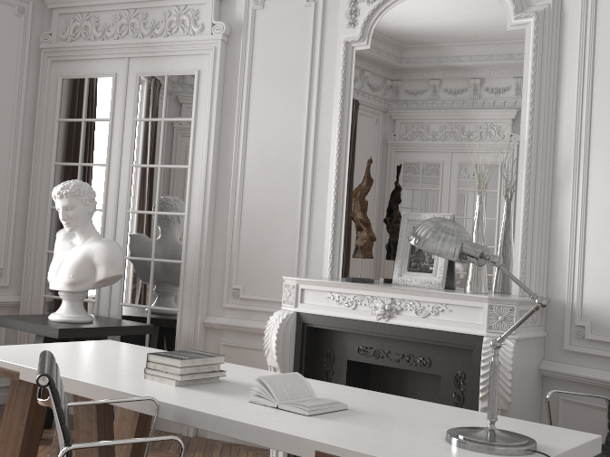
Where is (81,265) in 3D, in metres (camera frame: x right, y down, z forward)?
(-1.42, 0.23, 5.03)

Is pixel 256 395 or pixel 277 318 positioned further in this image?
pixel 277 318

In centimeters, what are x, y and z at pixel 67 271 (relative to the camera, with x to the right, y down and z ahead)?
(-150, 27, 502)

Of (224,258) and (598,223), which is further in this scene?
(224,258)

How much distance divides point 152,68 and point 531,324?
319 cm

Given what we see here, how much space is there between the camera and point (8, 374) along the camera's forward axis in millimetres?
3366

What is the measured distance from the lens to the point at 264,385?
9.34 feet

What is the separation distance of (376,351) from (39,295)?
280 cm

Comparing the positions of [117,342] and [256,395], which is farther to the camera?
[117,342]

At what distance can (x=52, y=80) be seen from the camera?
6.04m

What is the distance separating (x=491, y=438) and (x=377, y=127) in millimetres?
2833

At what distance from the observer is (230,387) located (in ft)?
10.3

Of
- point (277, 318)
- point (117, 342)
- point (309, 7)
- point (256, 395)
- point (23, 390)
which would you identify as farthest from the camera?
point (309, 7)

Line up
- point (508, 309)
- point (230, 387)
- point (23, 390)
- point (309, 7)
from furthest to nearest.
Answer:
point (309, 7) > point (508, 309) > point (23, 390) > point (230, 387)

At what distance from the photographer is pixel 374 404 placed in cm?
303

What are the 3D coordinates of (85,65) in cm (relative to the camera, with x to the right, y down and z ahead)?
(-165, -122, 593)

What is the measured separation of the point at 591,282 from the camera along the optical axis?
4100 mm

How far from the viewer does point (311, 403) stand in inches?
109

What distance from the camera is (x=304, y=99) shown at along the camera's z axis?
5.32m

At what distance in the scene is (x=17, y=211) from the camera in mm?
6064

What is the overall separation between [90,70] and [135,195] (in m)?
1.04

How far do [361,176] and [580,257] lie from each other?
1451 millimetres

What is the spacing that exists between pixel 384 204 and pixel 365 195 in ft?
0.68
